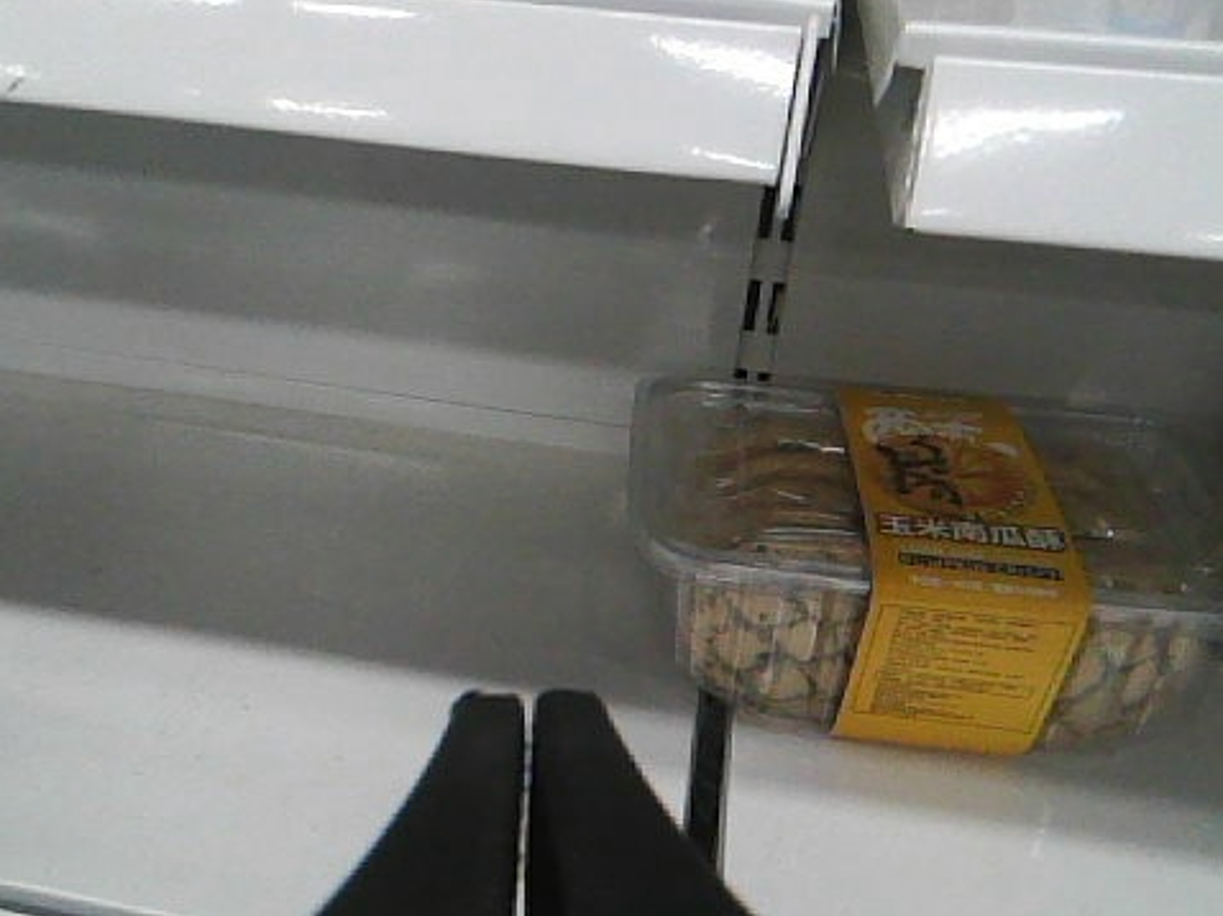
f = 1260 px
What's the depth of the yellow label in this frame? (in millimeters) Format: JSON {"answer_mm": 437}
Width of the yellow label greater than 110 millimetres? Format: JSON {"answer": false}
